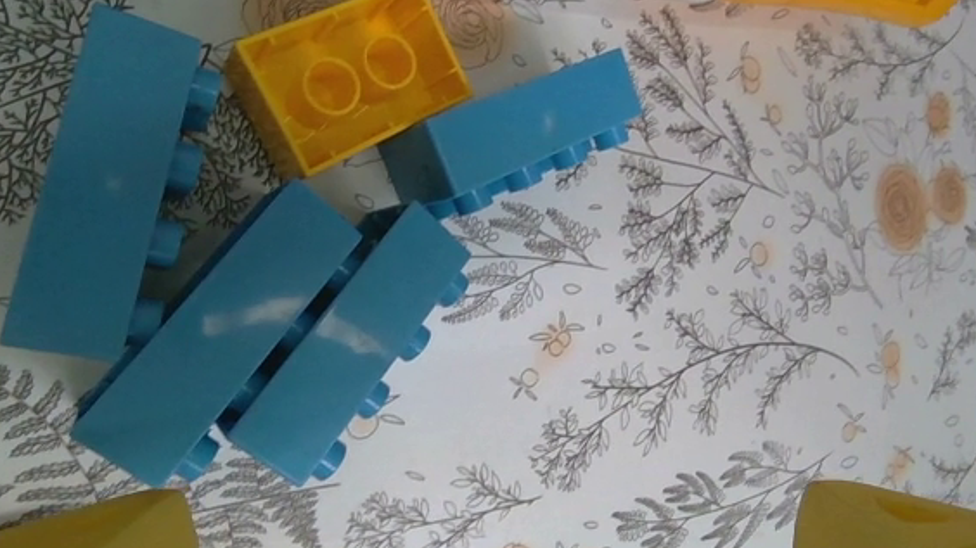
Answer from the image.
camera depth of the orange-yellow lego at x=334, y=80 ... 15.4cm
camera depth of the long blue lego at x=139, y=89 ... 12.4cm
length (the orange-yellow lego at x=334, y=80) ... 5.0cm
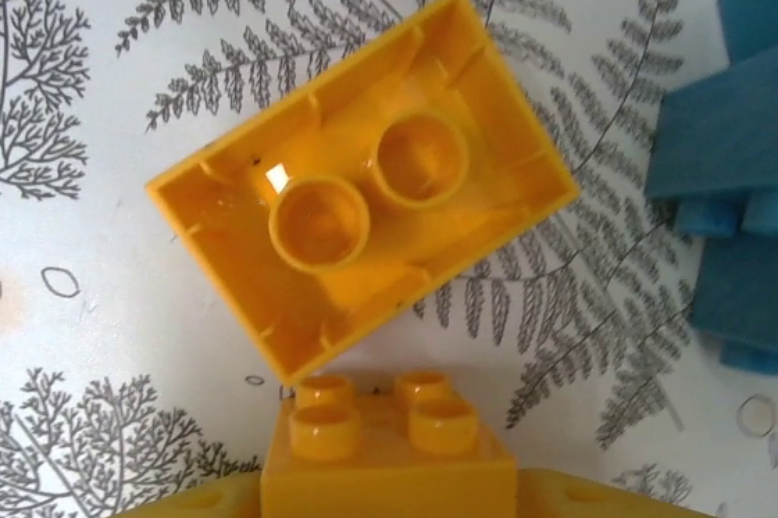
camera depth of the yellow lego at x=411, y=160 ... 8.2cm
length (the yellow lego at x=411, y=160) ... 4.8cm
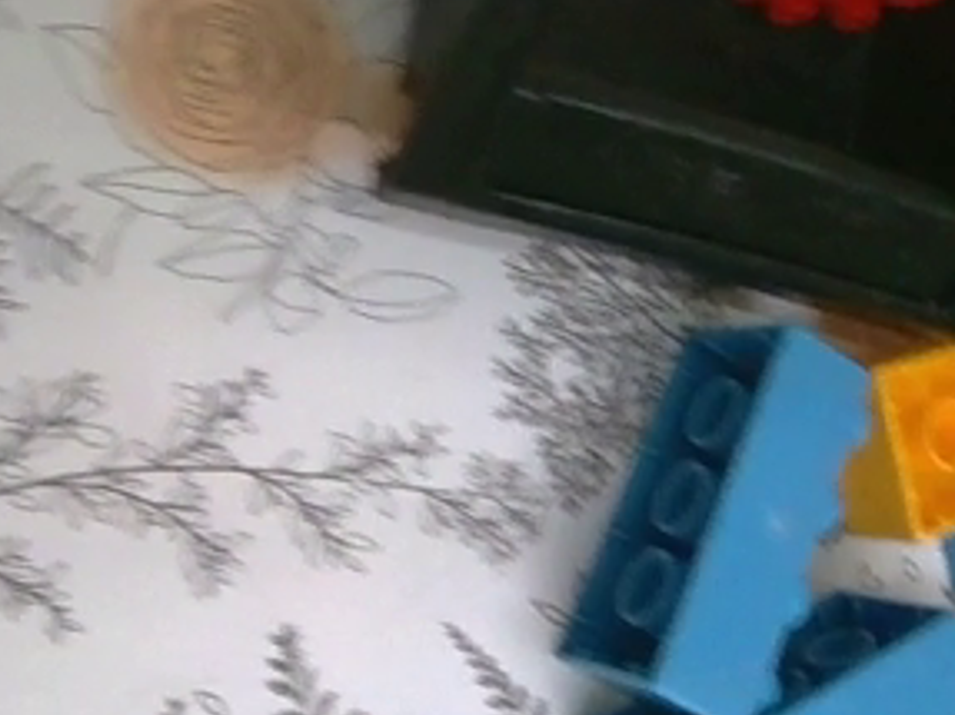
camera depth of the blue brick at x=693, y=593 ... 19.9cm
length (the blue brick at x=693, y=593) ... 6.3cm
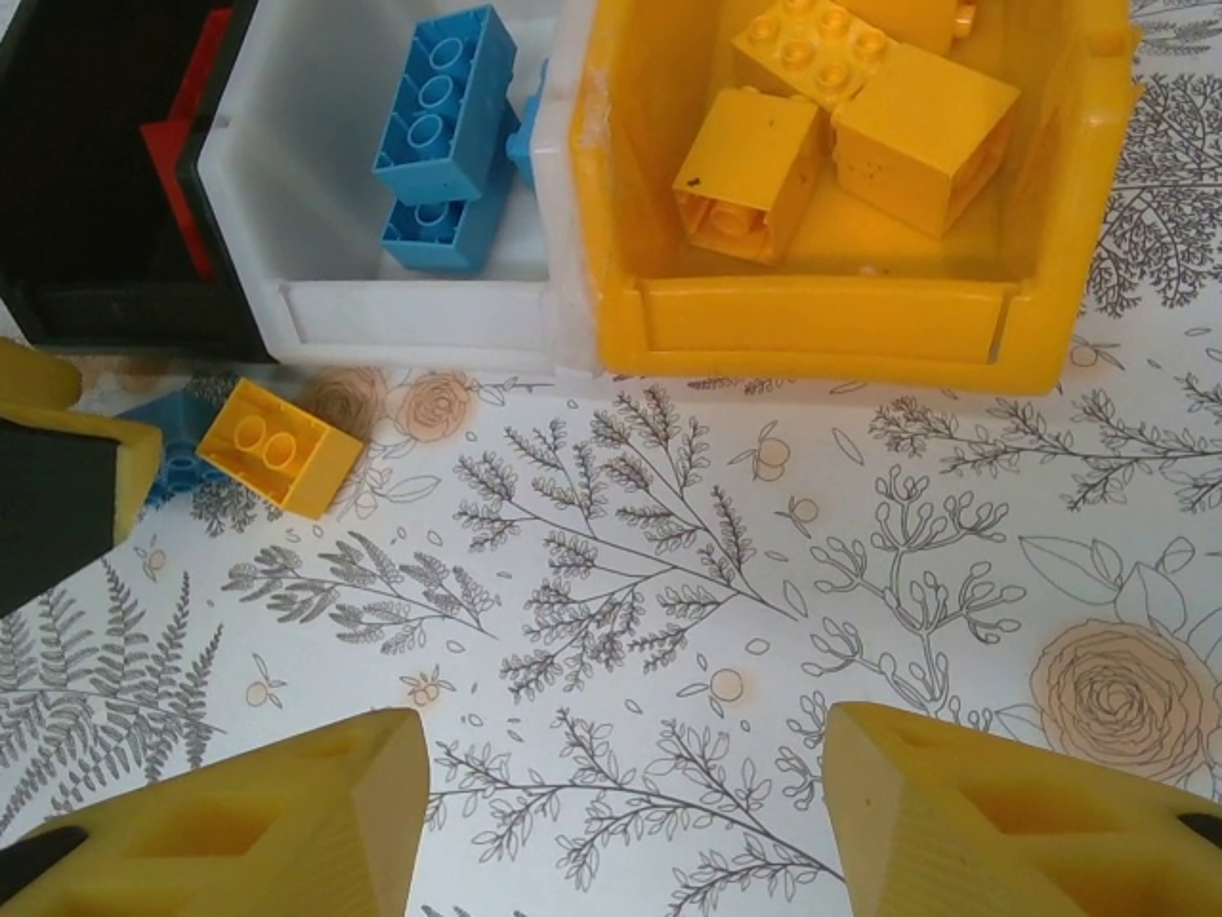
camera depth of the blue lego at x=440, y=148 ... 24.3cm
